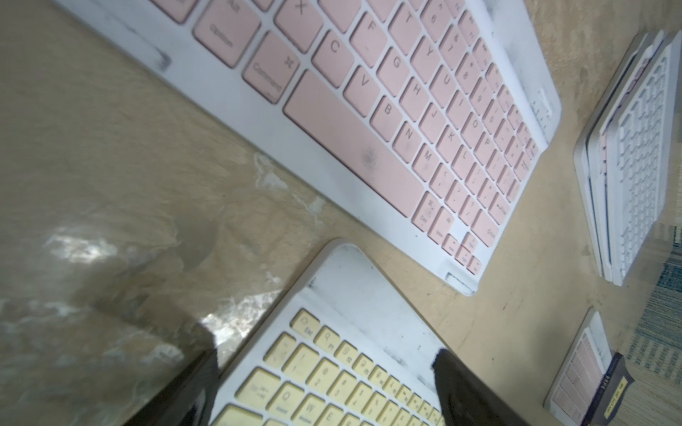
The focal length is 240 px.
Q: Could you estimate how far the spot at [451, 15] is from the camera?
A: The depth is 4.0 inches.
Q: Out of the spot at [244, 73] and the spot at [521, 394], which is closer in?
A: I'd say the spot at [244, 73].
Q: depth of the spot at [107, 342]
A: Maybe 3.0 inches.
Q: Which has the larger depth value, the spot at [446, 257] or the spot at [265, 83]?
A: The spot at [446, 257], by depth.
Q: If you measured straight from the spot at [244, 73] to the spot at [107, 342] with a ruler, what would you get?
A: Roughly 3.6 inches in a straight line.
